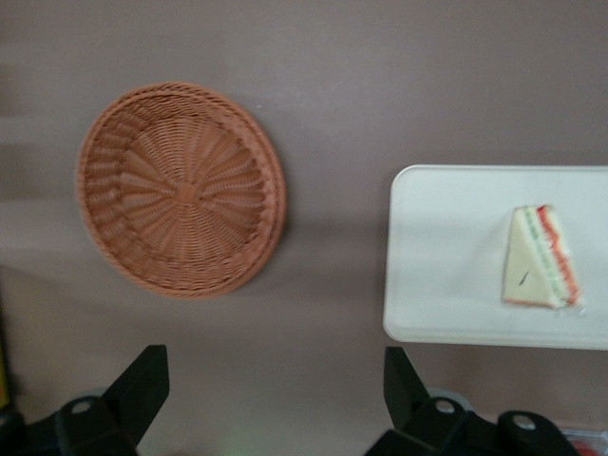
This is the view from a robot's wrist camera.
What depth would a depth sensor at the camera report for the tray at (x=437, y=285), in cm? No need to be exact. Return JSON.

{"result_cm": 55}

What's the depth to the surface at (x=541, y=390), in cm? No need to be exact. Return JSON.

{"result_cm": 57}

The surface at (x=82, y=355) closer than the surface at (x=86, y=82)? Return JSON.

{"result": false}

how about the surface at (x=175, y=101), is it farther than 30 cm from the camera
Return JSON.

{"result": true}

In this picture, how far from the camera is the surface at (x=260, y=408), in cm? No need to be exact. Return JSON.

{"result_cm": 62}

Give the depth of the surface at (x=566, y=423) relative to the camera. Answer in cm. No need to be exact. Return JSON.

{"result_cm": 58}

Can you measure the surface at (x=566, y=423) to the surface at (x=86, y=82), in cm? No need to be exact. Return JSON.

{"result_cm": 90}

